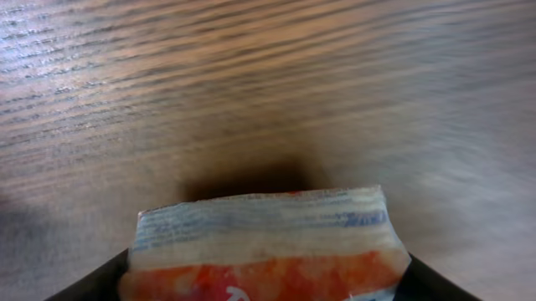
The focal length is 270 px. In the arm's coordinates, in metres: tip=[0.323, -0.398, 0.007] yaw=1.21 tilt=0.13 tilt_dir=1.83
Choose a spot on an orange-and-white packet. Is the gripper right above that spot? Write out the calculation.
Orange-and-white packet: pixel (264, 242)
Spot straight below the gripper: (262, 222)
Offset right in the image ~ -0.002 m
Offset up in the image ~ 0.020 m (measured in the arm's xy plane; from this camera angle, the point appears below the landing spot)
Image right, in the arm's axes = (cos(yaw), sin(yaw)) = (cos(1.21), sin(1.21)) = (0.353, 0.936)
Image up, in the arm's axes = (-sin(yaw), cos(yaw)) = (-0.936, 0.353)
Move = offset right * image right + offset up * image up = -0.002 * (0.353, 0.936) + 0.020 * (-0.936, 0.353) = (-0.019, 0.005) m
Target = tip + move = (0.323, -0.398) + (-0.019, 0.005) = (0.304, -0.393) m
Distance to move = sqrt((-0.019)**2 + 0.005**2) = 0.01965 m
Lined up (within 0.02 m)? 0.01965 < 0.02, so yes
